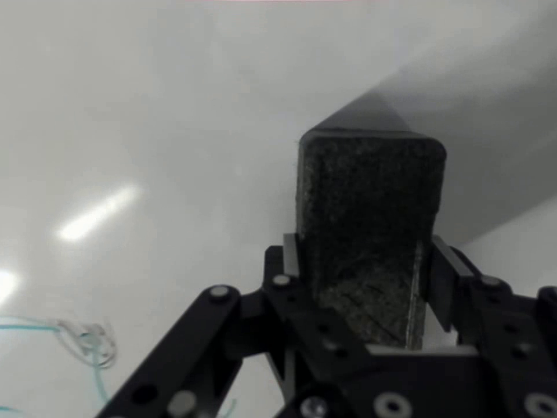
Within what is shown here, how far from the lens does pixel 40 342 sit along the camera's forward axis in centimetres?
20.4

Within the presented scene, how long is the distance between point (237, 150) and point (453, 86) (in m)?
0.10

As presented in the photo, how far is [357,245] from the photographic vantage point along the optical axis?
14.5 centimetres

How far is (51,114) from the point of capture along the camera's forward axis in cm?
17.6

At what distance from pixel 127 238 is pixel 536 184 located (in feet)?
0.63

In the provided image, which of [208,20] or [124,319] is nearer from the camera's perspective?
[208,20]

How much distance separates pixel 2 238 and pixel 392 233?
7.07 inches

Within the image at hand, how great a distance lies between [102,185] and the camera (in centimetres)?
18.4

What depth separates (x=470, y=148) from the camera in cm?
17.9

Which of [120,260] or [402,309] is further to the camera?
[120,260]

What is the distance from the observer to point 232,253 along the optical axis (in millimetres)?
192

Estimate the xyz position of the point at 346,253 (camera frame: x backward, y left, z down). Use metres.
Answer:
(-0.146, -0.025, 0.017)

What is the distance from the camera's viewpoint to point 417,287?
15.0 centimetres

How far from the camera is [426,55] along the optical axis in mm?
167

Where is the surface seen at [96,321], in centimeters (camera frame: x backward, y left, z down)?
(-20.1, 9.2, 5.7)

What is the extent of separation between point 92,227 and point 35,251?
0.03 metres

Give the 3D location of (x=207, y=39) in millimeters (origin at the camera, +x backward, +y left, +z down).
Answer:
(-166, 30, -71)

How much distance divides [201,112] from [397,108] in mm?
86

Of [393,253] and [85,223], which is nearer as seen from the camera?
[393,253]

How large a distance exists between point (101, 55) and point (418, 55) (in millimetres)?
134

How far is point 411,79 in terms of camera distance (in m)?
0.17
